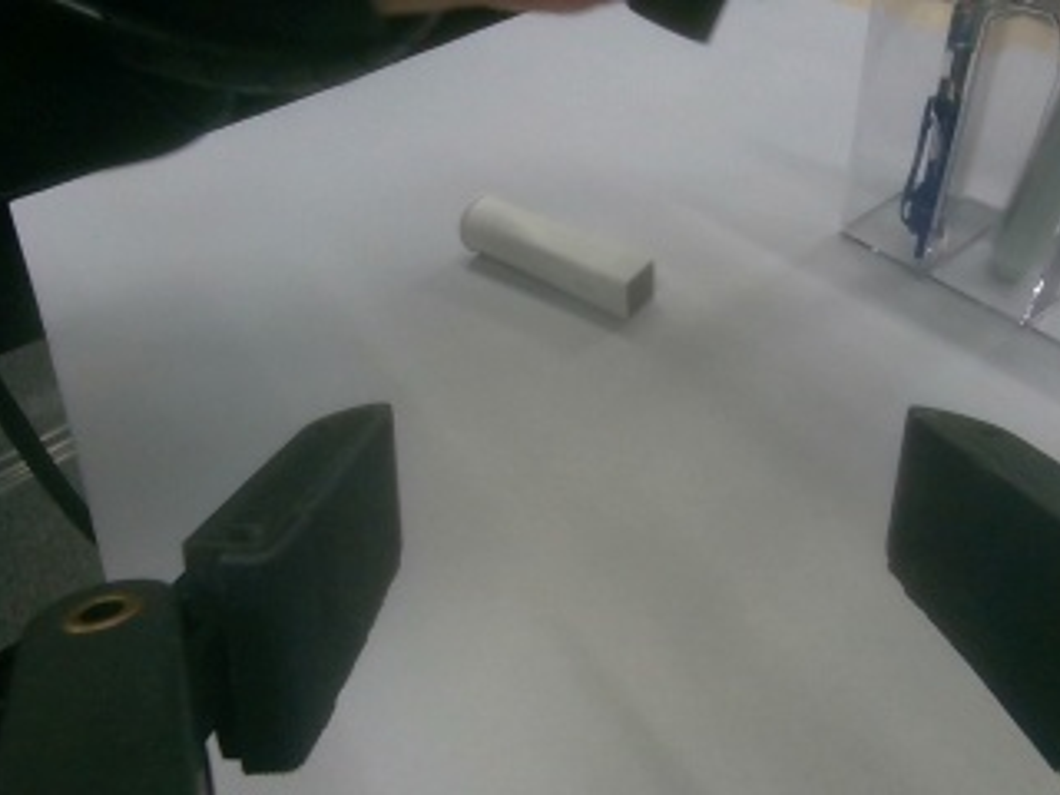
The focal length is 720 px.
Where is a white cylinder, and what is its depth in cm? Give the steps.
Pixel: (558, 256)
Edges: (545, 283), (571, 226)
Apparent size = sqrt((571 - 545)**2 + (283 - 226)**2) = 63 px
True size ~ 2.5 cm
Depth = focal length * true size / apparent size = 720 * 2.5 / 63 = 28.6 cm
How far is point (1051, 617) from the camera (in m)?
0.072
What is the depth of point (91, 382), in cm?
29.7
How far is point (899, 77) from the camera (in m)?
0.243
